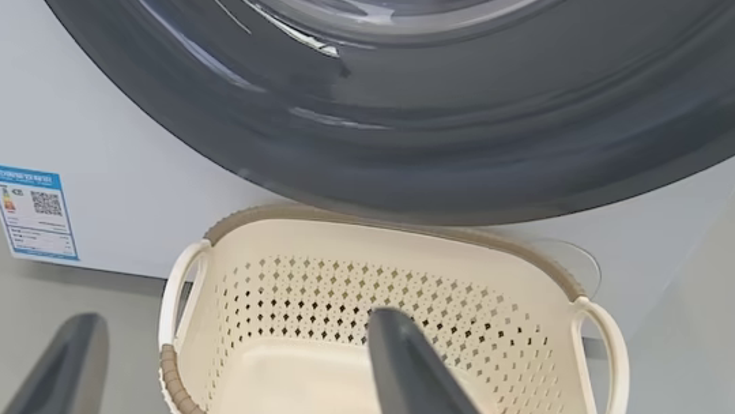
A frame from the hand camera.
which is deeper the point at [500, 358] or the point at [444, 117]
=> That's the point at [500, 358].
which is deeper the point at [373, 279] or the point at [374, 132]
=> That's the point at [373, 279].
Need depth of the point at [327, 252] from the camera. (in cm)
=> Approximately 55.9 cm.
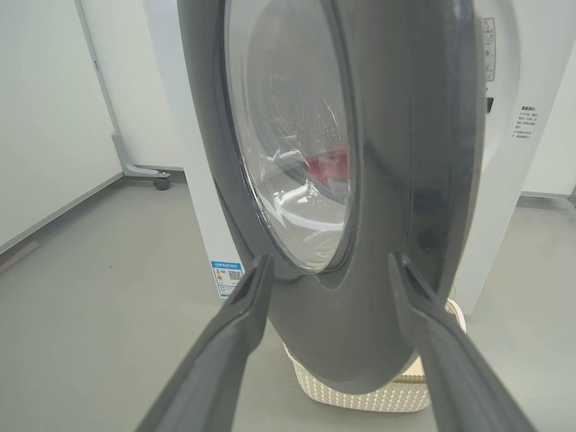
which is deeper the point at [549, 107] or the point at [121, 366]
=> That's the point at [121, 366].
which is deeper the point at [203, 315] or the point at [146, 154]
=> That's the point at [146, 154].
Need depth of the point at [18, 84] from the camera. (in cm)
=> Approximately 86.0 cm.
